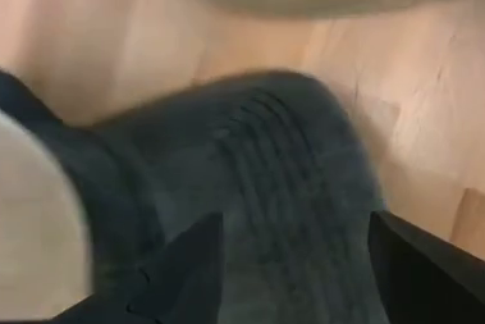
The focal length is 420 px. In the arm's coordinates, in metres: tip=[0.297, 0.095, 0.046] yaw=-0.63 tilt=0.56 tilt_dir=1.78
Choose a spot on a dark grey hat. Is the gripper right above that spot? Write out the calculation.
Dark grey hat: pixel (268, 202)
Spot straight below the gripper: (346, 218)
Error right in the picture ≈ -0.027 m
Error up in the picture ≈ 0.005 m
Picture right, in the arm's axes = (cos(yaw), sin(yaw)) = (cos(-0.63), sin(-0.63)) = (0.808, -0.589)
Picture up, in the arm's axes = (-sin(yaw), cos(yaw)) = (0.589, 0.808)
Move = error right * picture right + error up * picture up = -0.027 * (0.808, -0.589) + 0.005 * (0.589, 0.808) = (-0.019, 0.020) m
Goal = tip + move = (0.297, 0.095) + (-0.019, 0.020) = (0.278, 0.115) m
Length of the move = sqrt((-0.019)^2 + 0.020^2) = 0.028 m
Lined up (within 0.02 m)? 0.028 >= 0.02, so no
